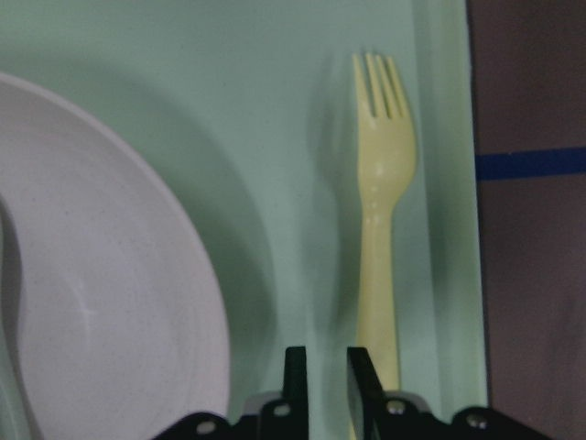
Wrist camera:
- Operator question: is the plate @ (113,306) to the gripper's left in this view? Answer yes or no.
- yes
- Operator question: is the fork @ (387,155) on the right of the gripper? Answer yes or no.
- yes
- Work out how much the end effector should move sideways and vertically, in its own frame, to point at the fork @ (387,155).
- 22mm to the right and 82mm up
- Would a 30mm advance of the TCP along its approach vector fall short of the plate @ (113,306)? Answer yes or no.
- no
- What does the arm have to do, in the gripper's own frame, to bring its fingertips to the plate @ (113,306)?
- 86mm to the left, 22mm up and 14mm forward
